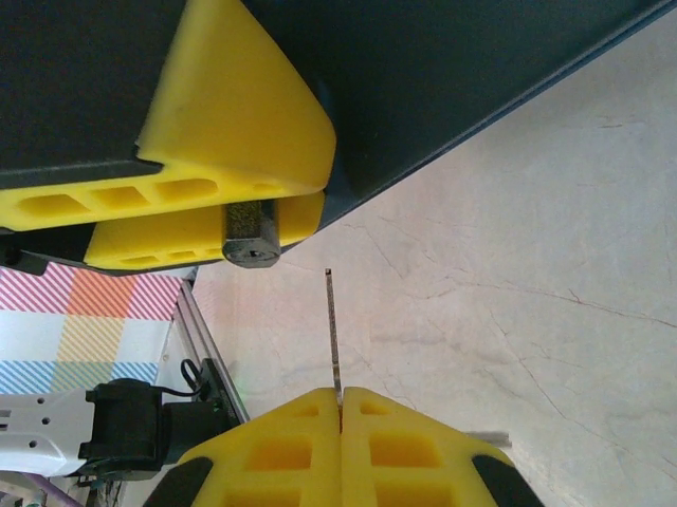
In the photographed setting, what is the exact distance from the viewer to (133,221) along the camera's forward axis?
0.346 ft

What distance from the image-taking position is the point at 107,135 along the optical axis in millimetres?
61

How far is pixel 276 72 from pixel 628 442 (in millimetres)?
185

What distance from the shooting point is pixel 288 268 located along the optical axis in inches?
16.19

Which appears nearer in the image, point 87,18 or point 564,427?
point 87,18

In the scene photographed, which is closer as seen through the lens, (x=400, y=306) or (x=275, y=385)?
(x=400, y=306)

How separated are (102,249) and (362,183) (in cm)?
6.8

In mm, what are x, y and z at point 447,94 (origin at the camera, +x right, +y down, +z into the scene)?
(18, -26, 66)

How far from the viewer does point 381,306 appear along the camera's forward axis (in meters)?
0.291

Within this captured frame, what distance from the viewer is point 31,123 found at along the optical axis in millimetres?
60

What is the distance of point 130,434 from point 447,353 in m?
0.314

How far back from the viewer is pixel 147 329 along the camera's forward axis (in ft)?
2.372

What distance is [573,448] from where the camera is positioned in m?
0.175

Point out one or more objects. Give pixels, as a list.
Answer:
- key (333, 338)

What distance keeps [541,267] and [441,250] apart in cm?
6.4

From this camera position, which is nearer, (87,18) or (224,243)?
(87,18)

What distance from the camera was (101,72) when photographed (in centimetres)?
6.2

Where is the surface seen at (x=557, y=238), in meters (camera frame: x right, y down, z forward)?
(0.107, -0.008, 0.196)
